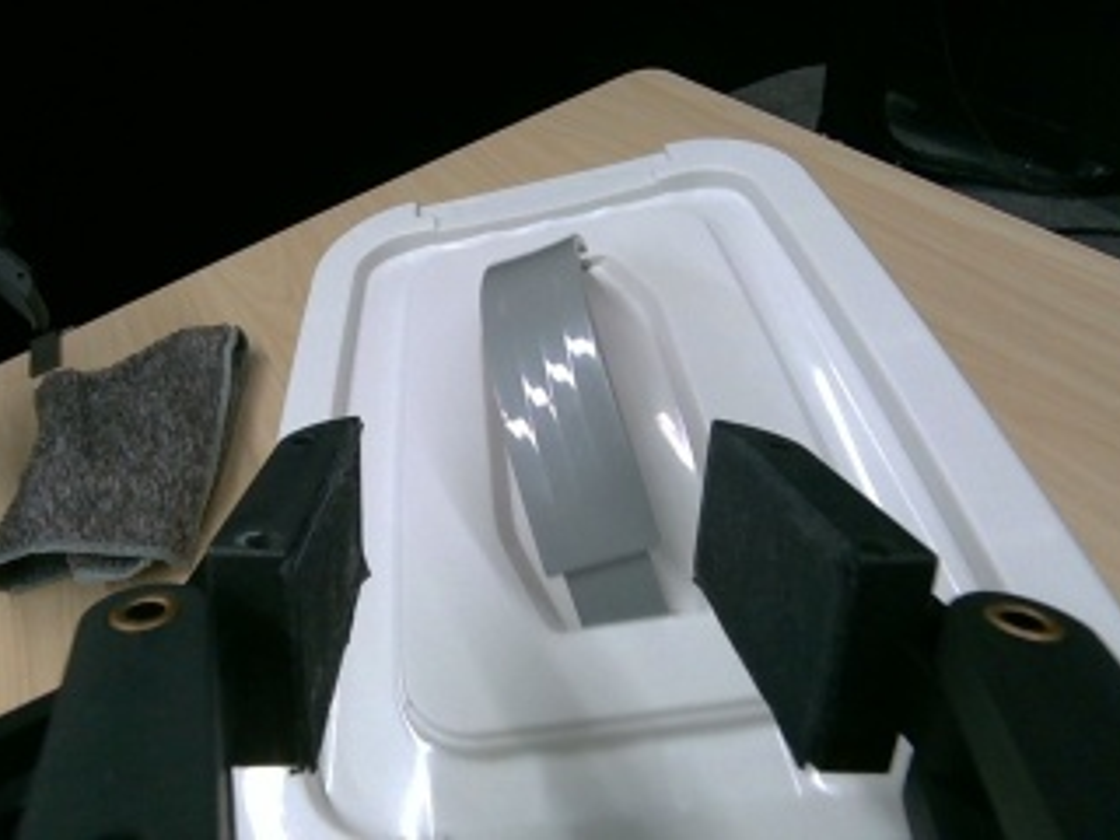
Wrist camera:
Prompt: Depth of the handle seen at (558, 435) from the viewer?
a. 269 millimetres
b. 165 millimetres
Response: b

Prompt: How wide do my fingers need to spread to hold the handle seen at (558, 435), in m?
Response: 0.026 metres.

